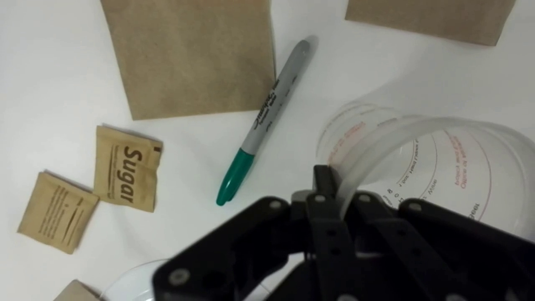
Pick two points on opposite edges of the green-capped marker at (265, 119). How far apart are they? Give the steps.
Physical size ≈ 13.7 cm
Opposite edges: (219, 205), (309, 39)
Apparent size = √((309 - 219)² + (205 - 39)²) = 189 px
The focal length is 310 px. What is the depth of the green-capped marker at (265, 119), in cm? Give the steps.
Depth = focal length × physical size / apparent size = 310 × 13.7 / 189 = 22.5 cm
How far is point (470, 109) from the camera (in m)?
0.22
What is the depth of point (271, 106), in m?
0.21
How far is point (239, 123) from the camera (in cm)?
22.4
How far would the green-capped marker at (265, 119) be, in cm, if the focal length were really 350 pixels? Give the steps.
Depth = focal length × physical size / apparent size = 350 × 13.7 / 189 = 25.4 cm
